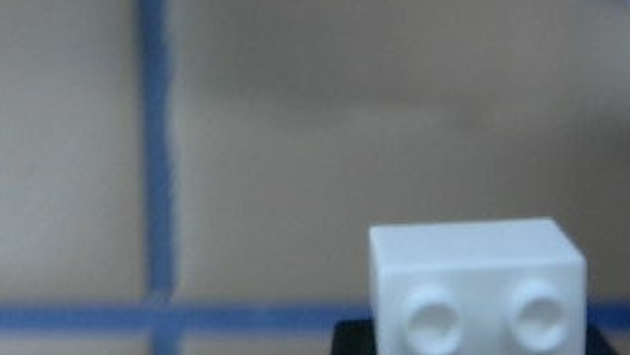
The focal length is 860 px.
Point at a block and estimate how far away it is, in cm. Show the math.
Location: (475, 302)
Edges: (377, 344), (582, 335)
Apparent size = sqrt((582 - 377)**2 + (344 - 335)**2) = 205 px
Physical size ~ 3.3 cm
Distance = focal length * physical size / apparent size = 860 * 3.3 / 205 = 13.8 cm
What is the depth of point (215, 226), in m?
0.270
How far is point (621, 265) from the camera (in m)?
0.261
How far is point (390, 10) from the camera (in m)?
0.258
